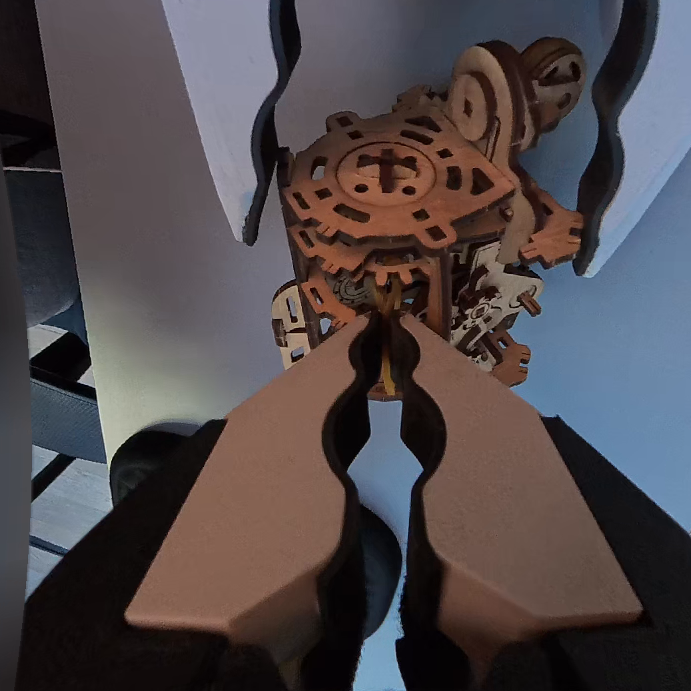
Estimate how far point 66,103 lies from point 282,193 in the physical scene.
A: 32 centimeters B: 16 centimeters
B: 16 centimeters
Estimate how far point 503,359 lies from point 404,353 in the physical scene.
A: 13 centimeters B: 7 centimeters
B: 7 centimeters
Estimate how far point 502,350 lies from point 562,348 in the physical scene.
A: 3 centimeters B: 8 centimeters C: 5 centimeters
C: 5 centimeters
I'd like the distance from the camera to point 562,348.
A: 21 centimeters B: 39 centimeters
A: 21 centimeters
From this vantage point, how far off is point 503,359?
A: 8 centimeters B: 17 centimeters C: 37 centimeters D: 79 centimeters
B: 17 centimeters
